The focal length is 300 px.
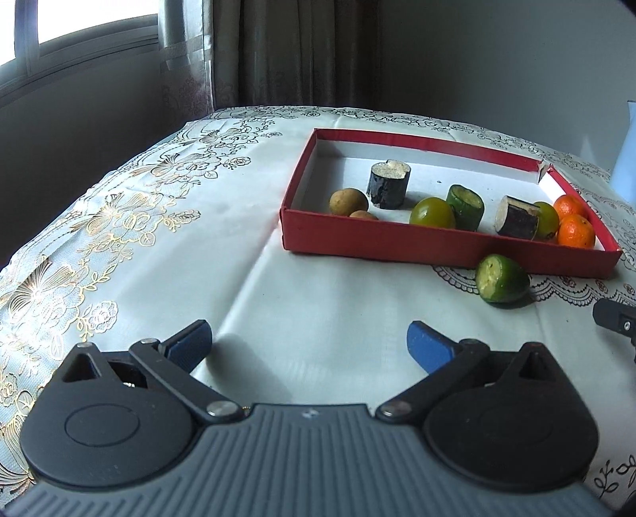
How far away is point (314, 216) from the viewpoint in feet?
0.597

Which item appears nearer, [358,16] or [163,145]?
[163,145]

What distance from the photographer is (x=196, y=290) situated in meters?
0.178

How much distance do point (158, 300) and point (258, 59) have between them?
661 millimetres

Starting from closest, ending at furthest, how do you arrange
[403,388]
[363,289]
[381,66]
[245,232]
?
[403,388], [363,289], [245,232], [381,66]

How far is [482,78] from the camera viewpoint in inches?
34.54

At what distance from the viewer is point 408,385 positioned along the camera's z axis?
12.9 centimetres

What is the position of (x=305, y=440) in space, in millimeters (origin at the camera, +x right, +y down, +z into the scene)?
(-1, 38, 51)

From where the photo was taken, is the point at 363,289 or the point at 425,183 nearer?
the point at 363,289

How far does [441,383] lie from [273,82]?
809 mm

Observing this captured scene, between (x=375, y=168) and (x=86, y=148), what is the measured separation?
0.701m

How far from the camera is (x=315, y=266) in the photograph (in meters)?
0.198

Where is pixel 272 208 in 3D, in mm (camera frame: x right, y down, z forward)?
(-32, -39, 255)

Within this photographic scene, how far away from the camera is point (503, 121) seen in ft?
3.018

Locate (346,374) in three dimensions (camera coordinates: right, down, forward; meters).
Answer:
(0.018, 0.060, 0.136)

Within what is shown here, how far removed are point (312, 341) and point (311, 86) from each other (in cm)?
87.1

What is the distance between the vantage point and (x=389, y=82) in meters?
1.112

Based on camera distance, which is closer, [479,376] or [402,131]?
[479,376]

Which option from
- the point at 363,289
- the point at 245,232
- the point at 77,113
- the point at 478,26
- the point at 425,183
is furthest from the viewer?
the point at 478,26

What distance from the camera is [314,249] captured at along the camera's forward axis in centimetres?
20.1

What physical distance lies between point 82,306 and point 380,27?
1.381 metres

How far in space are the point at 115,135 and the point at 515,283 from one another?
82.6 centimetres

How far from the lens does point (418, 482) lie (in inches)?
1.49
